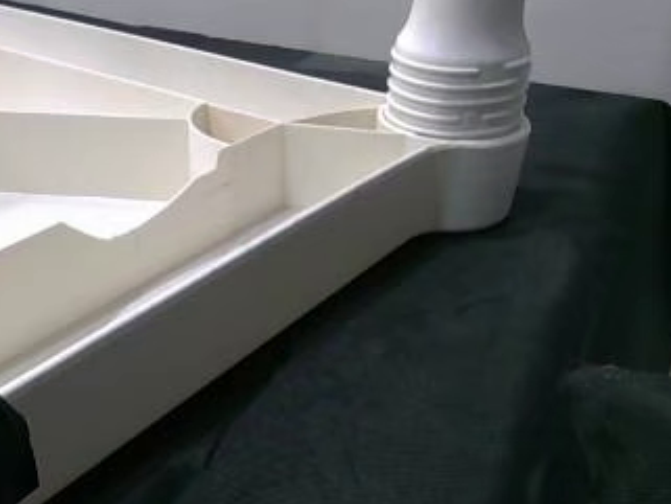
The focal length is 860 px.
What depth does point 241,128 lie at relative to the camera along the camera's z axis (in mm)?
334

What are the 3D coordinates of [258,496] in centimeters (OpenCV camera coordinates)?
(-1.8, 5.6, 19.3)

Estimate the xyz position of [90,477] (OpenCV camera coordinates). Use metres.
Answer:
(-0.057, 0.052, 0.192)

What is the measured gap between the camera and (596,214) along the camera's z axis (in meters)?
0.366

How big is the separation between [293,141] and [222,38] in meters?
0.371

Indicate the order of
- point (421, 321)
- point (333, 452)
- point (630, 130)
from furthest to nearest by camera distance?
point (630, 130), point (421, 321), point (333, 452)

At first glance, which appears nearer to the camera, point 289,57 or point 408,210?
point 408,210

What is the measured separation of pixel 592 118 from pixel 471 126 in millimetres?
237

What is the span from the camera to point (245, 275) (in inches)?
8.34

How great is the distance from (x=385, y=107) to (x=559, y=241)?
8.4cm

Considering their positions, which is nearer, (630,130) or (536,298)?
(536,298)

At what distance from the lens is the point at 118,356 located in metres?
0.180

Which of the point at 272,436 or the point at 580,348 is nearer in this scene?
the point at 272,436

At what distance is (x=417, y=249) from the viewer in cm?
31.8

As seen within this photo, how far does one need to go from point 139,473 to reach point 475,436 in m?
0.085

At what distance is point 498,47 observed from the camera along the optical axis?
0.291 metres

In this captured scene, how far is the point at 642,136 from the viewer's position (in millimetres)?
497

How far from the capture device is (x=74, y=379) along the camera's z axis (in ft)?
0.557

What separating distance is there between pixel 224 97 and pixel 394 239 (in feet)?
0.370

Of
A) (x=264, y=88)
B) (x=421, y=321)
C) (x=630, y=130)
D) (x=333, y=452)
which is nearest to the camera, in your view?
(x=333, y=452)

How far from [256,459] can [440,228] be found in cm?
14.3

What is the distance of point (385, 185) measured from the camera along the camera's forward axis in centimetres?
26.7

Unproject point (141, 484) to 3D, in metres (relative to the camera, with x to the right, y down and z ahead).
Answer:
(-0.045, 0.054, 0.193)
